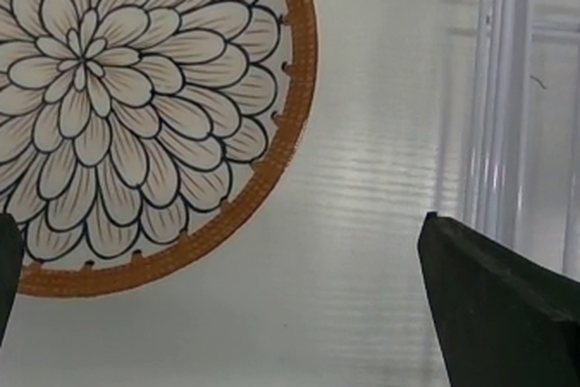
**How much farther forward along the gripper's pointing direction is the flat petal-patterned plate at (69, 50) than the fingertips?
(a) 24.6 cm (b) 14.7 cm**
(b)

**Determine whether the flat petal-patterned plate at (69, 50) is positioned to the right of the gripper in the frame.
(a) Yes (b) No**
(b)

